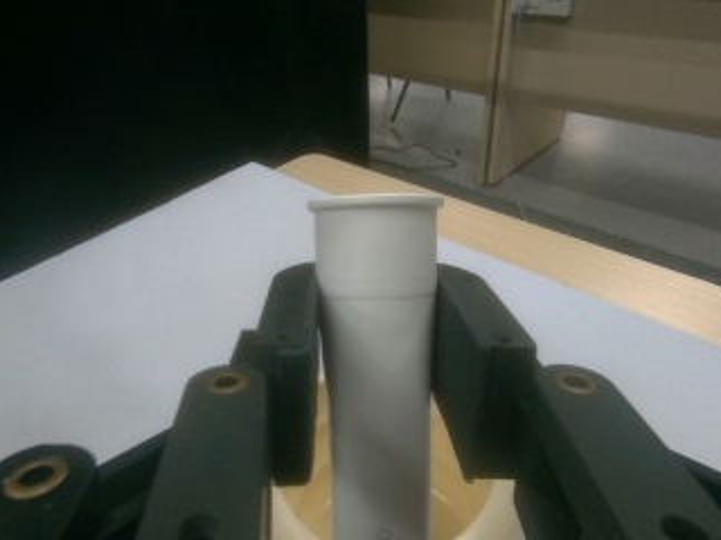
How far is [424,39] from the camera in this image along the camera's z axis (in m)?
1.895

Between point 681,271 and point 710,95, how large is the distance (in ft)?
1.671

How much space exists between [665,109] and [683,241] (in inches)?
17.10

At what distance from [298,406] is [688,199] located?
2.170m

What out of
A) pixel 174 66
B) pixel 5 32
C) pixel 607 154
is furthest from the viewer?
pixel 607 154

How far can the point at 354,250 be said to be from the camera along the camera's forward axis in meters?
0.082

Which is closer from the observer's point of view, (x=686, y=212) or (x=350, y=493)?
(x=350, y=493)

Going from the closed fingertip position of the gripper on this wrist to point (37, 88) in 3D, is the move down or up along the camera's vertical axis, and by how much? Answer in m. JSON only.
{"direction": "up", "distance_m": 0.275}

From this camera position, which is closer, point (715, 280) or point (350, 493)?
point (350, 493)

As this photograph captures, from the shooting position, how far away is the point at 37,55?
0.681 meters

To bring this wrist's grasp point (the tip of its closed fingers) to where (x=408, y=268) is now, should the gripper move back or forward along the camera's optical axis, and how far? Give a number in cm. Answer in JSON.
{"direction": "back", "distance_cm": 2.9}

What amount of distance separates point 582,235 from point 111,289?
1.615 metres

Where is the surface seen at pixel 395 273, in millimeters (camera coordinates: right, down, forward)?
(6, 1, 82)

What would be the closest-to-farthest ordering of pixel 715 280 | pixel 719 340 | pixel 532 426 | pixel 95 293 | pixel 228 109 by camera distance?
pixel 532 426 → pixel 719 340 → pixel 95 293 → pixel 228 109 → pixel 715 280

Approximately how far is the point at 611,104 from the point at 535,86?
0.256m

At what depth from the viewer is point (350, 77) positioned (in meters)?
1.405

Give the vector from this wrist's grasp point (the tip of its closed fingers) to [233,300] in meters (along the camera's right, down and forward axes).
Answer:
(-0.109, 0.019, 0.292)

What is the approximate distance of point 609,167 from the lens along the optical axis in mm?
2070

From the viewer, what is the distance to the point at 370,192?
1.915ft

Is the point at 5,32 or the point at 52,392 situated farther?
the point at 5,32

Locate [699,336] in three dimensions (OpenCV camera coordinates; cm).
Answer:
(25.2, 5.0, 37.9)

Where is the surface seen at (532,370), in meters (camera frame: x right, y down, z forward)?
(0.025, 0.014, 0.072)

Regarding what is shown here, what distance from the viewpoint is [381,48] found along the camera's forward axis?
2065 millimetres

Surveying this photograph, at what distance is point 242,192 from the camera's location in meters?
0.558

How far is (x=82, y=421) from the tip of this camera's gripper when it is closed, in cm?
28.7

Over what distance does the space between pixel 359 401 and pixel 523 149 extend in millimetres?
2146

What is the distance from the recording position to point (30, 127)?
69.6 centimetres
